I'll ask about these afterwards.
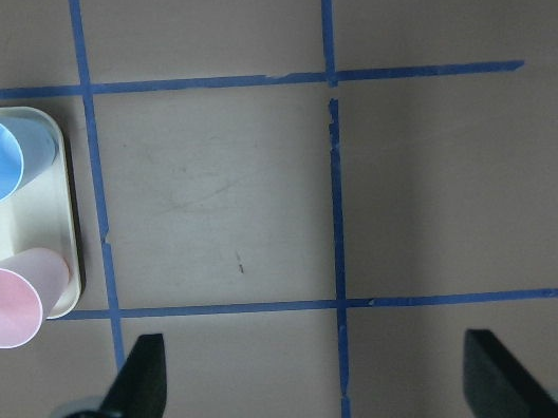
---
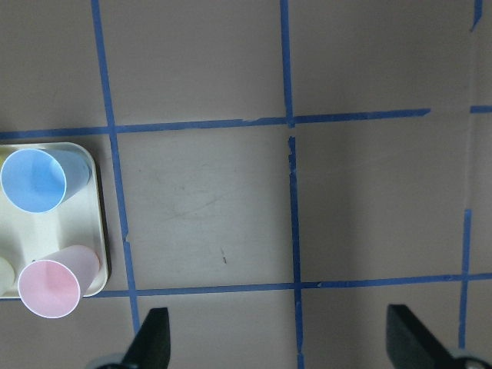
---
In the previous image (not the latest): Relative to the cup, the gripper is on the right.
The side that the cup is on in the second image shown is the left.
